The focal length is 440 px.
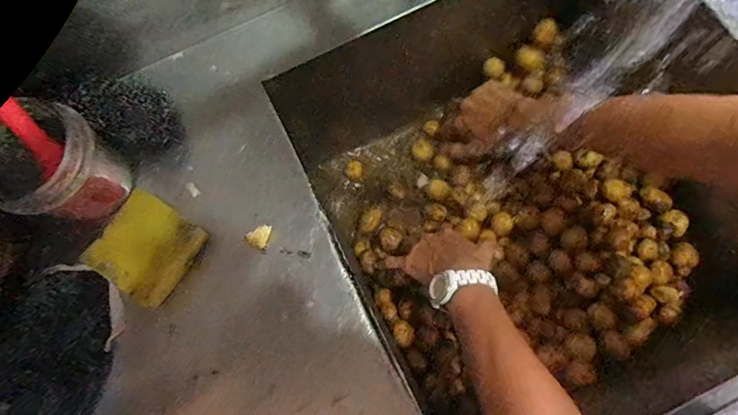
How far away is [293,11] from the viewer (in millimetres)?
409

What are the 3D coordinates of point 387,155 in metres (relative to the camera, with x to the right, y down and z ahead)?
(0.026, -0.075, 0.630)

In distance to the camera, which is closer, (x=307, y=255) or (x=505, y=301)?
(x=307, y=255)

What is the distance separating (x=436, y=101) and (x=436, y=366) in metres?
0.355

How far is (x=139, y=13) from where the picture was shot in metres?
0.346

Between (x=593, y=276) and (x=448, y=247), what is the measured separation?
174mm

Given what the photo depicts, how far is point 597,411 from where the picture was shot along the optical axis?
45.1 centimetres

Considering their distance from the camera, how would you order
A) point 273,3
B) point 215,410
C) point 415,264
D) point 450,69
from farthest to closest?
1. point 450,69
2. point 415,264
3. point 273,3
4. point 215,410

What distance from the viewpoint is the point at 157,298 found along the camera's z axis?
33.9 cm

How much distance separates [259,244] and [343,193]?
0.267 meters

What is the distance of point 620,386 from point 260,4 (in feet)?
1.713

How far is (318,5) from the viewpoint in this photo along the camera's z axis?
1.349ft

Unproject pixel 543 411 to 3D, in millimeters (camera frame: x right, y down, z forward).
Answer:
(110, 128, 277)

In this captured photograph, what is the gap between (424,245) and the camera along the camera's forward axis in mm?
478

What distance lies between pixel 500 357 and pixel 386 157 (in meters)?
0.368

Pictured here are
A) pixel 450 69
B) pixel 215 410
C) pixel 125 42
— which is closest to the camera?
pixel 215 410

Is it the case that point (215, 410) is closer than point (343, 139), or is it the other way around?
point (215, 410)

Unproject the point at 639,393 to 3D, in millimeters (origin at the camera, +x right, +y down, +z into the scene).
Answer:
(279, 192, 453)

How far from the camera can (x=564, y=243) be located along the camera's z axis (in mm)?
513

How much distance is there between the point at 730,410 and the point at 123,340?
442mm

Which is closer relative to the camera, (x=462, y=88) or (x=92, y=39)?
(x=92, y=39)

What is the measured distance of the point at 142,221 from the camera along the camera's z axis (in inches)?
13.67

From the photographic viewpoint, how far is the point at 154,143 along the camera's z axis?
0.373 m
